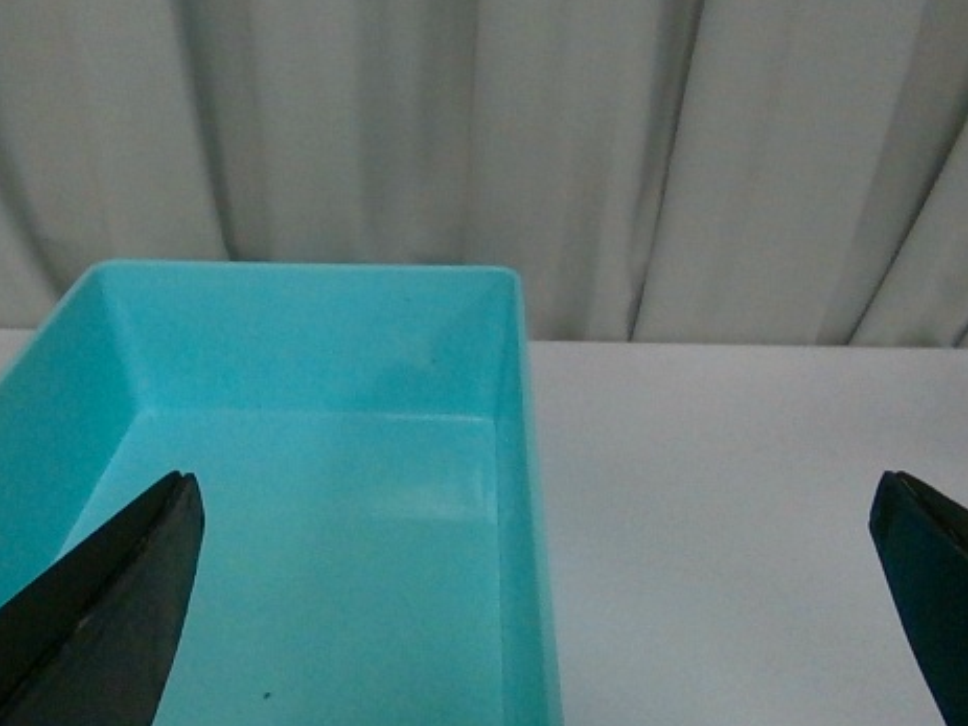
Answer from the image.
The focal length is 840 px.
Moving straight along its axis, the tool tip reaches the level of the turquoise bin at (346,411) after 326 millimetres.
With the gripper as reference, the turquoise bin sits to the left.
